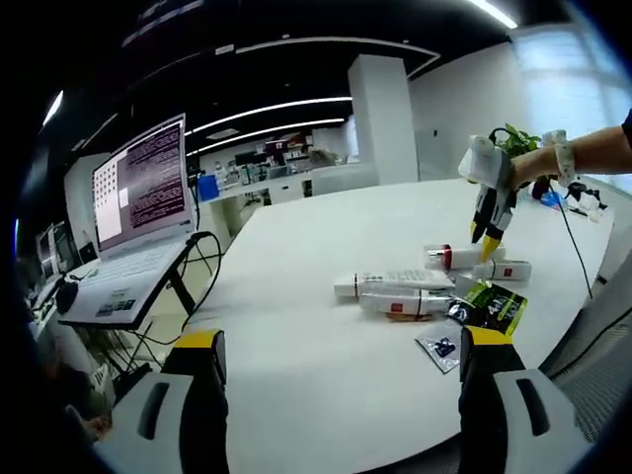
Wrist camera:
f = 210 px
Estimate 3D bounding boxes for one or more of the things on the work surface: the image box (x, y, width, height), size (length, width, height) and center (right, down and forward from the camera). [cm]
1. white bottle: [359, 286, 93, 30], [12.2, 2.5, 3.3], [11.9, 9.1, 24.6] cm

